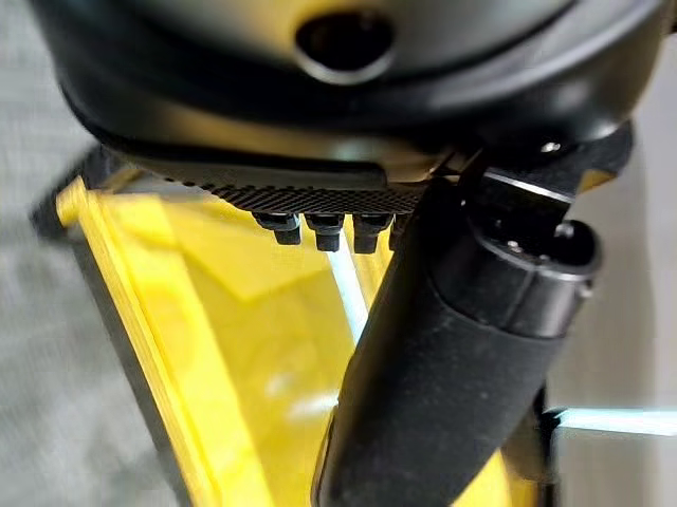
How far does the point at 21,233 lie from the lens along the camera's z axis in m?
0.457

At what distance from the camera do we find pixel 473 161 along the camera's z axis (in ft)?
0.181

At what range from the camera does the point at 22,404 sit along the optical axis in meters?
0.431

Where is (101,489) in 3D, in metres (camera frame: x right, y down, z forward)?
(-0.390, 0.341, 0.482)

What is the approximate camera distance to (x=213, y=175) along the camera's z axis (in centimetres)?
6.4

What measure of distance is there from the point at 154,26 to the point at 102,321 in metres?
0.626

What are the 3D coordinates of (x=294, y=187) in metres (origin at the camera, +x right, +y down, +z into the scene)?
(-0.013, -0.017, 0.068)

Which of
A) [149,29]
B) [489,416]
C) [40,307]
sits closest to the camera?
[149,29]

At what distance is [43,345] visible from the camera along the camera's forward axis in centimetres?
45.9

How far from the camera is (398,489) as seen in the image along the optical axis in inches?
3.13

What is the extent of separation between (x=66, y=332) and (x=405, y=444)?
0.610 meters

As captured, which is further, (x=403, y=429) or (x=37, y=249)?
(x=37, y=249)

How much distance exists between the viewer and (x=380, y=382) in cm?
6.7

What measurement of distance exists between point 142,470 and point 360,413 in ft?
2.140

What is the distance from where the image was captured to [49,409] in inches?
17.82

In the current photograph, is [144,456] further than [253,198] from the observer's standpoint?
Yes

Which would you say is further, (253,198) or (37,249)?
(37,249)

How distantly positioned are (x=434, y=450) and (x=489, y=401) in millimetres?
20

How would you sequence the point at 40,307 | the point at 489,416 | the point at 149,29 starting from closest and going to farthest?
the point at 149,29, the point at 489,416, the point at 40,307

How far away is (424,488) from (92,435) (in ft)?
2.036

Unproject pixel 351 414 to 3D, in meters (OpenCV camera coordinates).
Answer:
(-0.001, 0.035, 0.076)

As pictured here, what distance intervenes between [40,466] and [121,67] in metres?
0.643

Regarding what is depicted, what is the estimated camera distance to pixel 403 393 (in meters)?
0.066
